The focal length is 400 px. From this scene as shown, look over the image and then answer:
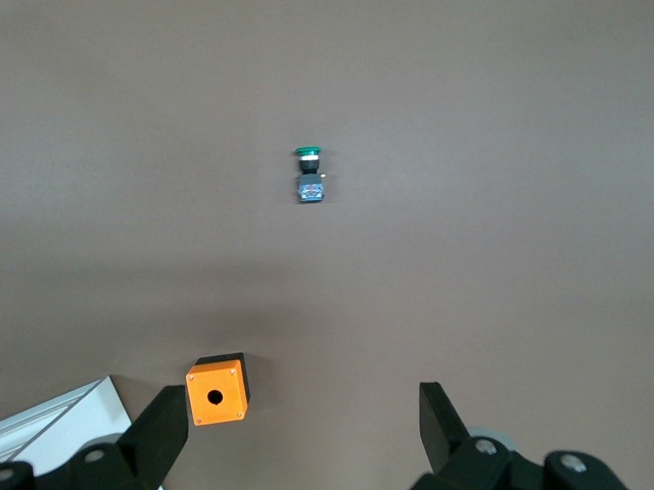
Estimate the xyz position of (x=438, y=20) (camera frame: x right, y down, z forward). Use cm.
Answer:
(16.1, -33.2, 57.6)

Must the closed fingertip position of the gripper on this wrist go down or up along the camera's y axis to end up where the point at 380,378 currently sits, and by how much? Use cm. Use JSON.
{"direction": "down", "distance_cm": 15.1}

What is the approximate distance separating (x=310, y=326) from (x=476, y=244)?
0.948ft

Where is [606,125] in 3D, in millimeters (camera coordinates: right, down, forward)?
(424, -186, 600)

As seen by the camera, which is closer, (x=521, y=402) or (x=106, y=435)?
(x=106, y=435)

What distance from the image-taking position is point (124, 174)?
0.59 meters

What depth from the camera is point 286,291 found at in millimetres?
613

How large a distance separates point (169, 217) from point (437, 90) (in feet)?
1.46

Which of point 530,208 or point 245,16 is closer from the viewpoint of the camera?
point 245,16

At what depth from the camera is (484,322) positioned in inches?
24.67

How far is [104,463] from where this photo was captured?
100 mm

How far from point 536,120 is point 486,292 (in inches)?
10.75

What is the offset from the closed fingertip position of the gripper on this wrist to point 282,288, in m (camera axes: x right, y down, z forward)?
(-0.062, 0.005, 0.448)

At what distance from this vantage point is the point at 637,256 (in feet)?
2.04

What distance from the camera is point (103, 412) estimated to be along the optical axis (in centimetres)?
56.4

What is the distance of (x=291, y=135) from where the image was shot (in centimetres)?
58.9

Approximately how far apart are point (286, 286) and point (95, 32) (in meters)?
0.46

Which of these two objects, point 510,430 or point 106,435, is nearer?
point 106,435

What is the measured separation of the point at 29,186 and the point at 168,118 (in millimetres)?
232

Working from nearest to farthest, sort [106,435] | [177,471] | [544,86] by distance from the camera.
1. [106,435]
2. [544,86]
3. [177,471]

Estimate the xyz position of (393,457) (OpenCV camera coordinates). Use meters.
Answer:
(0.106, 0.348, 0.646)

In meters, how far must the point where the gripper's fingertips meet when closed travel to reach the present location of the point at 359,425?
0.53

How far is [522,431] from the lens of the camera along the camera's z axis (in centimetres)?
64.8

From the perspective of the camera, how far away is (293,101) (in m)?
0.58

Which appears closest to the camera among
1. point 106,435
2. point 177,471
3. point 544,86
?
point 106,435

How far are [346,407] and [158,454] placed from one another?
55.2 centimetres

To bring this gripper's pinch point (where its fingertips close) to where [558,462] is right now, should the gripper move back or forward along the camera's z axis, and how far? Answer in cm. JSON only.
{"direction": "back", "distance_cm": 6.8}
